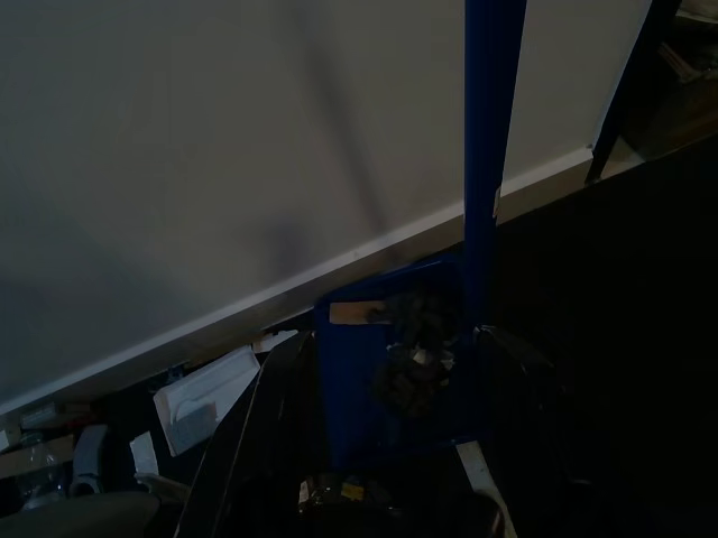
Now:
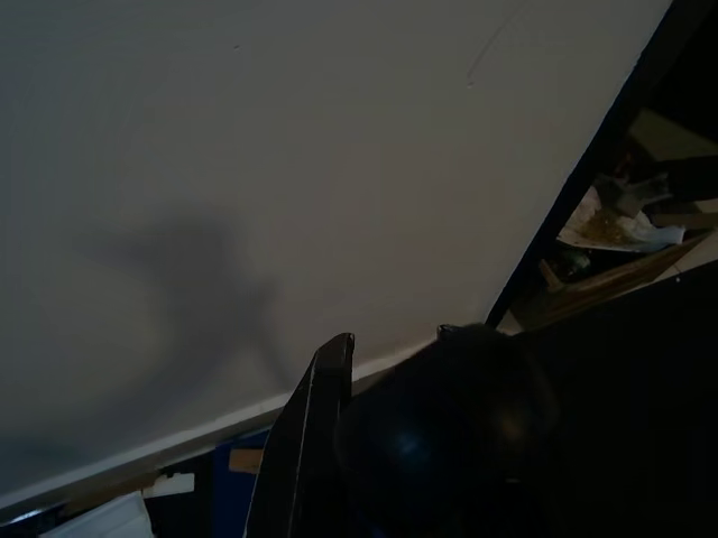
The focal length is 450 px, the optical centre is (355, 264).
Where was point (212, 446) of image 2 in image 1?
[311, 306]
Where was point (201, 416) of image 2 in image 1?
[299, 260]
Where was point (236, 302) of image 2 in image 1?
[320, 68]
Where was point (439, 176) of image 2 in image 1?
out of view
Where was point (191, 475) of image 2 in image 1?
[294, 331]
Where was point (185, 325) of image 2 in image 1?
[271, 103]
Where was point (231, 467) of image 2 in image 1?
[332, 320]
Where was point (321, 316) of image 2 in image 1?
[412, 106]
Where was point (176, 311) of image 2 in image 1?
[260, 77]
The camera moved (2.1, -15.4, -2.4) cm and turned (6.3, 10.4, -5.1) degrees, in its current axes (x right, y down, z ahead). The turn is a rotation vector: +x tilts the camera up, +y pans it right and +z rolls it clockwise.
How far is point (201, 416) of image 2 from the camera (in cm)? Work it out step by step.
In image 1: (299, 260)
Lens distortion: small
Corrected for the turn = (299, 260) rotated by (-6.3, -10.4, 5.1) degrees = (211, 302)
Shift in y = 302 − 416 = -114 px
Pixels from centre = 302 − 264 = 38 px
Depth = (focal length × move down − pixels from centre × move ahead) ÷ shift = (450 × (-15.4) − 38 × (-2.4)) ÷ (-114) = (-6930 − (-91.2)) ÷ (-114) = -6838.8 ÷ (-114) = 60.0 cm
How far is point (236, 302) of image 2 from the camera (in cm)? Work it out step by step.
In image 1: (320, 68)
Lens distortion: small
Corrected for the turn = (320, 68) rotated by (-6.3, -10.4, 5.1) degrees = (254, 114)
Shift in y = 114 − 302 = -188 px
Pixels from centre = 114 − 264 = -150 px
Depth = (focal length × move down − pixels from centre × move ahead) ÷ shift = (450 × (-15.4) − (-150) × (-2.4)) ÷ (-188) = (-6930 − 360) ÷ (-188) = -7290 ÷ (-188) = 38.8 cm
